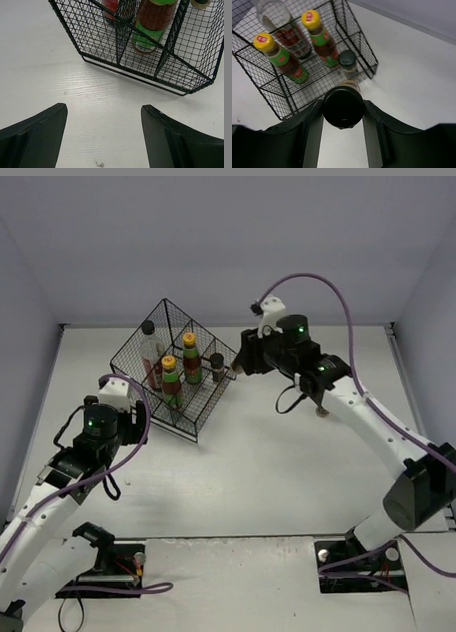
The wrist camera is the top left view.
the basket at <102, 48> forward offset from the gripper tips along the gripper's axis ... 20.8 centimetres.
